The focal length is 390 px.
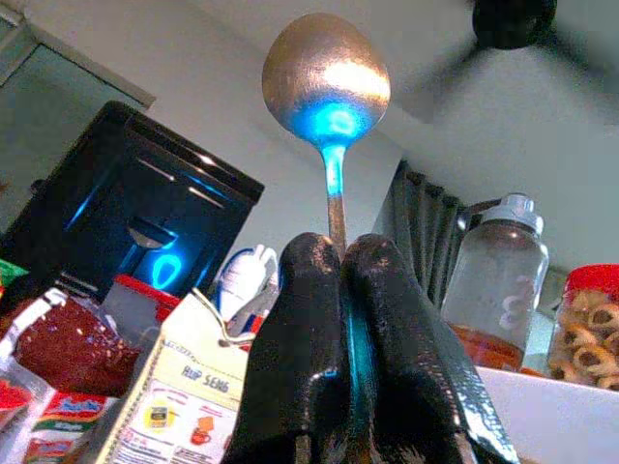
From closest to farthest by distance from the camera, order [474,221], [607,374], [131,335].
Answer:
1. [607,374]
2. [131,335]
3. [474,221]

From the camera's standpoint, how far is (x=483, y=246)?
0.472 meters

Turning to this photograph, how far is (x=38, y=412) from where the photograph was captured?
0.365 meters

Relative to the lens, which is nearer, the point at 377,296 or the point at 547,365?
the point at 377,296

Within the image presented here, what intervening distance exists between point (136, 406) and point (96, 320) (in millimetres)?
142

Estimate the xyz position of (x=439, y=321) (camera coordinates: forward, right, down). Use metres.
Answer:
(0.066, 0.022, 0.016)

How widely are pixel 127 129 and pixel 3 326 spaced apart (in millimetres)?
342

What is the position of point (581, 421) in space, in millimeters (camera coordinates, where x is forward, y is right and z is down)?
(164, 116, 83)

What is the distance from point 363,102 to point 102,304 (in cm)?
50.3

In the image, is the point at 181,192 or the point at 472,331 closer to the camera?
the point at 472,331

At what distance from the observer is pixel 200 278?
625mm

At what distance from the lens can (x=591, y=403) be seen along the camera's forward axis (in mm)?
165

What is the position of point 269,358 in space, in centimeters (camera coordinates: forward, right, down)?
(6.2, -0.6, 2.1)

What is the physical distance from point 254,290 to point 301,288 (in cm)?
58.9

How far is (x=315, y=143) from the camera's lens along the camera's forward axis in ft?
0.447

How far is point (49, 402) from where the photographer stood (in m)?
0.370

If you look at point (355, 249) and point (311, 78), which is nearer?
point (355, 249)

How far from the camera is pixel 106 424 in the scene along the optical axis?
16.53 inches

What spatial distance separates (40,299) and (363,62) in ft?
1.497

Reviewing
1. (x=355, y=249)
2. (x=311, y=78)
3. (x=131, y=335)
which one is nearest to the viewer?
(x=355, y=249)

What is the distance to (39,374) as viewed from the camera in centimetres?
38.4

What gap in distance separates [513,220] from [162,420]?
440 millimetres

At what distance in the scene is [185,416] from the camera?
348mm
